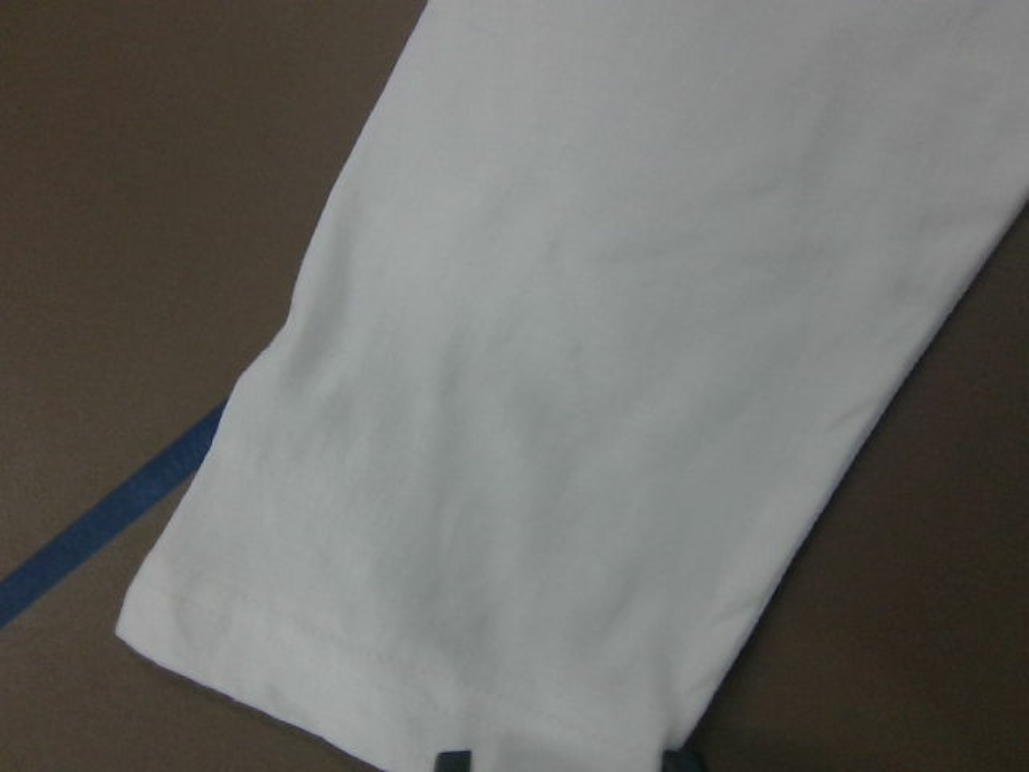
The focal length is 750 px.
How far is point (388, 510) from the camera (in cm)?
17.5
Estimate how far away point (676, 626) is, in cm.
16.2
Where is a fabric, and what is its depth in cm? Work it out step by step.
Pixel: (640, 250)
Edges: (330, 198), (848, 464)
Size in pixels = sqrt((848 - 330)^2 + (464 - 198)^2) = 582 px
Actual size ≈ 14.1 cm
Depth = focal length * actual size / size in pixels = 750 * 14.1 / 582 = 18.2 cm
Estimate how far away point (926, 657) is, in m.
0.15
